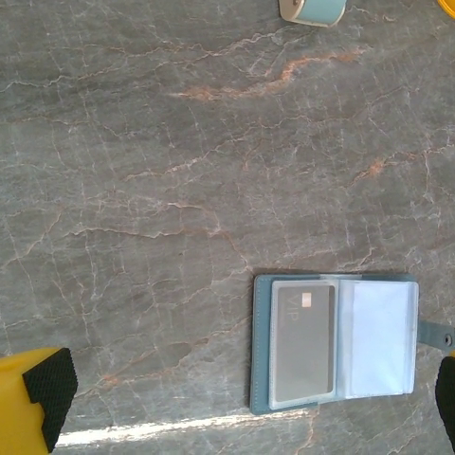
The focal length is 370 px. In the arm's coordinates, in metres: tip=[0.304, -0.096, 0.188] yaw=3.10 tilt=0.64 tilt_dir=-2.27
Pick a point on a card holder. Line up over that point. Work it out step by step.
Card holder: at (382, 337)
Where the gripper would land: (151, 290)
Error right in the picture: about 0.188 m
Error up in the picture: about -0.050 m
Picture right, in the arm's axes = (cos(yaw), sin(yaw)) = (cos(3.10), sin(3.10)) = (-0.999, 0.042)
Picture up, in the arm's axes = (-sin(yaw), cos(yaw)) = (-0.042, -0.999)
Move = error right * picture right + error up * picture up = 0.188 * (-0.999, 0.042) + (-0.050) * (-0.042, -0.999) = (-0.186, 0.058) m
Target = tip + move = (0.304, -0.096) + (-0.186, 0.058) = (0.118, -0.038) m
Distance to move = sqrt((-0.186)^2 + 0.058^2) = 0.195 m
Lined up already (within 0.02 m)? 0.195 >= 0.02, so no
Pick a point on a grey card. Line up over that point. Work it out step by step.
Grey card: at (304, 337)
Where the gripper would land: (151, 290)
Error right in the picture: about 0.114 m
Error up in the picture: about -0.042 m
Picture right, in the arm's axes = (cos(yaw), sin(yaw)) = (cos(3.10), sin(3.10)) = (-0.999, 0.042)
Picture up, in the arm's axes = (-sin(yaw), cos(yaw)) = (-0.042, -0.999)
Move = error right * picture right + error up * picture up = 0.114 * (-0.999, 0.042) + (-0.042) * (-0.042, -0.999) = (-0.112, 0.047) m
Target = tip + move = (0.304, -0.096) + (-0.112, 0.047) = (0.192, -0.049) m
Distance to move = sqrt((-0.112)^2 + 0.047^2) = 0.121 m
Lined up already (within 0.02 m)? 0.121 >= 0.02, so no
